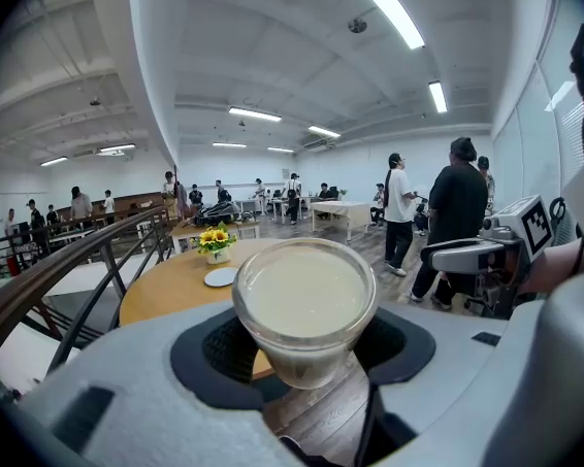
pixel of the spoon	no spoon visible
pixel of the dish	(220, 278)
